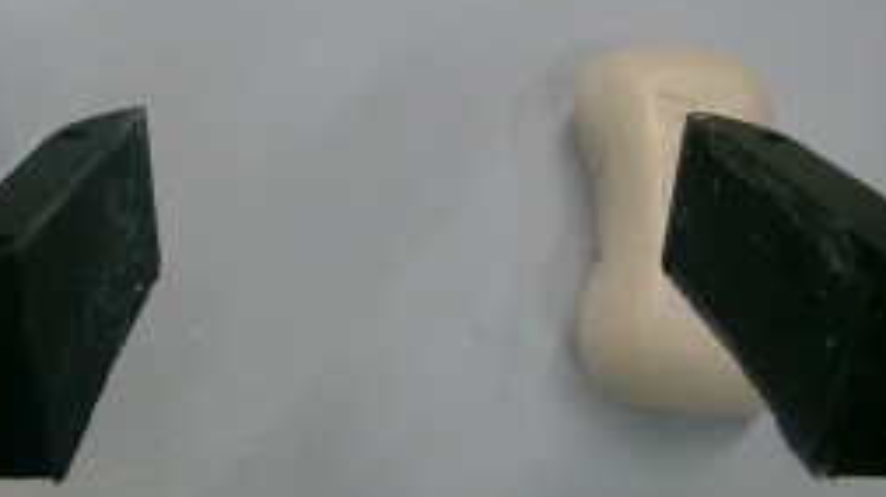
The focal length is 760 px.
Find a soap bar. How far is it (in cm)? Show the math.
Pixel: (639, 215)
Edges: (661, 406), (674, 46)
Size in pixels = √((674 - 661)² + (406 - 46)²) = 360 px
Actual size ≈ 8.9 cm
Depth = focal length × actual size / size in pixels = 760 × 8.9 / 360 = 18.8 cm
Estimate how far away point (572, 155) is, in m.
0.216
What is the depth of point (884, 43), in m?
0.230
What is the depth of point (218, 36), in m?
0.227
